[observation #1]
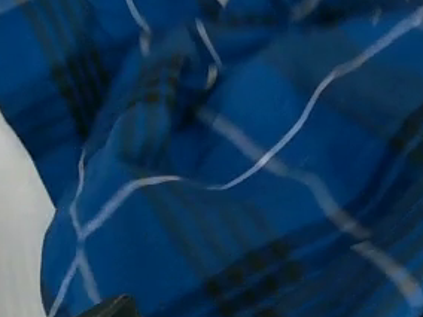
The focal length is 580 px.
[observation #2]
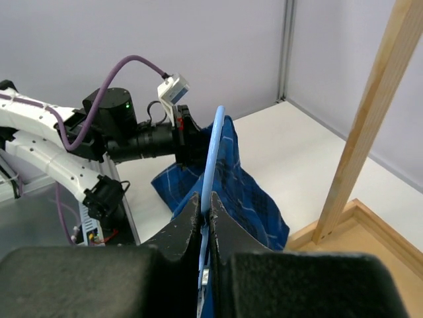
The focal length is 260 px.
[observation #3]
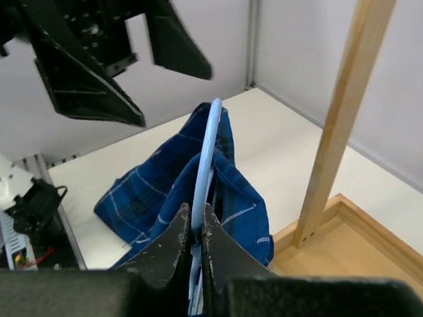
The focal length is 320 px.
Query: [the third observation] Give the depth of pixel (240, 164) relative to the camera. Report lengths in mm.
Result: About 811 millimetres.
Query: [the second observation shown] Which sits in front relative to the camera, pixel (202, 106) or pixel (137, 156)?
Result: Pixel (137, 156).
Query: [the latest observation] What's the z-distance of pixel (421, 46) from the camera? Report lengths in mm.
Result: About 646 millimetres.
